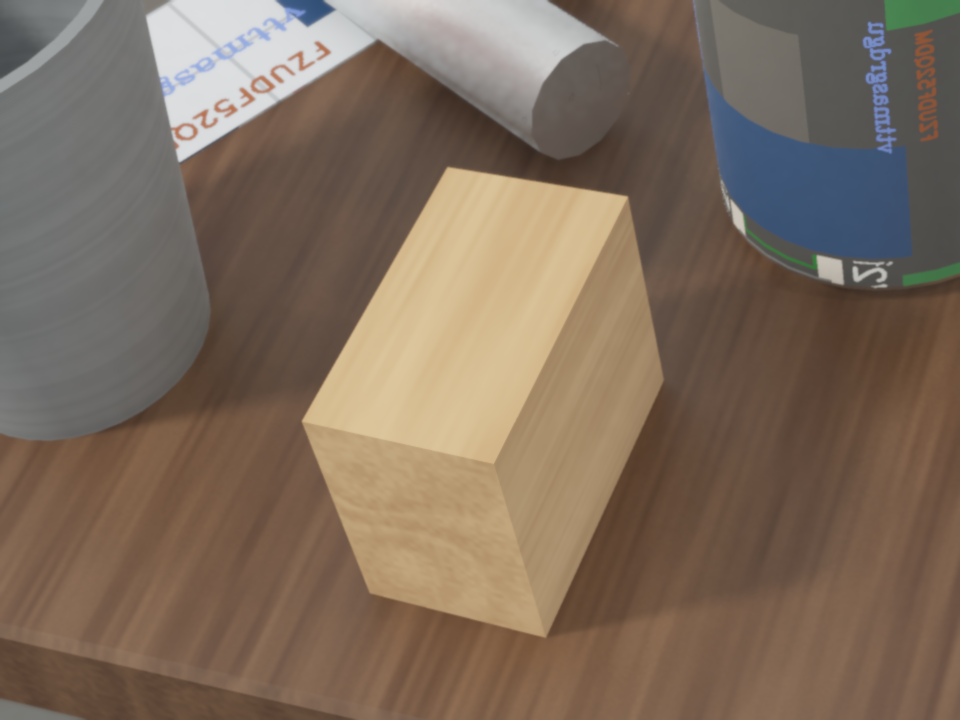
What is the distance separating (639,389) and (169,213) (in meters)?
0.095

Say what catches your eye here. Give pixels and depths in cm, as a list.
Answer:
- block [490,398]: 34.8 cm

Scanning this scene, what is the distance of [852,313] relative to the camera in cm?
41.1

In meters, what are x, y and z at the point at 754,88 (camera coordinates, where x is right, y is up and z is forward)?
(0.049, 0.048, 0.383)

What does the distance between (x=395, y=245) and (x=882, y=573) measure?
129 millimetres

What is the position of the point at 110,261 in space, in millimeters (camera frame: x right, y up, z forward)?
(-68, 18, 396)

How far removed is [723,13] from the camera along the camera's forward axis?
376 mm

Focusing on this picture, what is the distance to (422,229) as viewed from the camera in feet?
1.236

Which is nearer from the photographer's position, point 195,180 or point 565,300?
point 565,300

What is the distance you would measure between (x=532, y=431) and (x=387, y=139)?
134 mm

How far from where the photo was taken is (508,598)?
370 millimetres

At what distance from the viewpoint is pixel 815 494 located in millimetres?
385

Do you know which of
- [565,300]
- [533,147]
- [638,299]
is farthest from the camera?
[533,147]

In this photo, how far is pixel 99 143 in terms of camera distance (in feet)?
1.237

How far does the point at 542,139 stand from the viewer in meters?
0.442

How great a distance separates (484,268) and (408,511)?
4.3 centimetres

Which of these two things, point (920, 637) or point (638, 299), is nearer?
point (920, 637)

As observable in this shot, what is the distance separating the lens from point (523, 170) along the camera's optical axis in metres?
0.453
